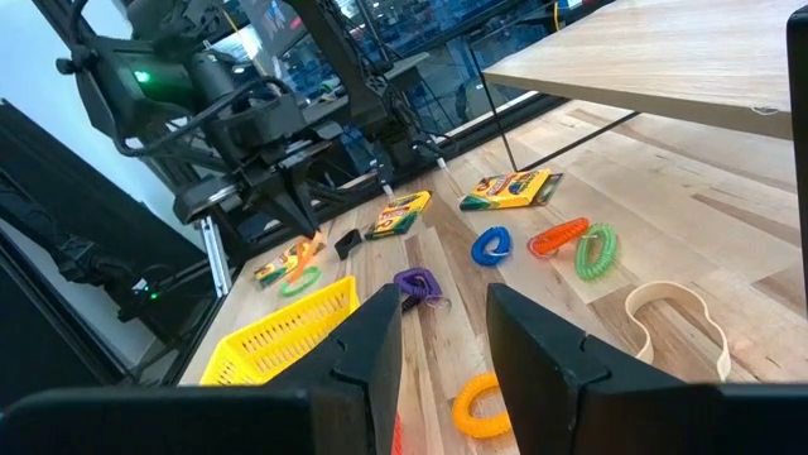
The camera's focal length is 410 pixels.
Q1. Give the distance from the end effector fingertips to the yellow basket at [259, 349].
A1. 0.353 metres

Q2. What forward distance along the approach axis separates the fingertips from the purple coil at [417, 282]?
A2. 0.279 metres

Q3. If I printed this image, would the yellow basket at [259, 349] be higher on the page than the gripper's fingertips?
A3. no

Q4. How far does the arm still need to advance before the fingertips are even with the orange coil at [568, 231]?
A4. 0.257 metres

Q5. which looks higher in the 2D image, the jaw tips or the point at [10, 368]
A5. the jaw tips

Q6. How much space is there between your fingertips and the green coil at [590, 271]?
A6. 0.255 metres

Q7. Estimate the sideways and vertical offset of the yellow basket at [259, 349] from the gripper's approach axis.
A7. 0.167 metres to the left / 0.198 metres down

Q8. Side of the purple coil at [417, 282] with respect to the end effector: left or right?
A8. left

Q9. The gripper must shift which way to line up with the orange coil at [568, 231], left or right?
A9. right

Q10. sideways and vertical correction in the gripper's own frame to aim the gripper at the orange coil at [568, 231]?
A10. 0.129 metres to the right / 0.079 metres down

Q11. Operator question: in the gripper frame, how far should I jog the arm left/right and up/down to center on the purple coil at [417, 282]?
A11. 0.010 metres to the left / 0.143 metres down

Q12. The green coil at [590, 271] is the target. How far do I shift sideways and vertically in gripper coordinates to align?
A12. 0.129 metres to the right / 0.091 metres down

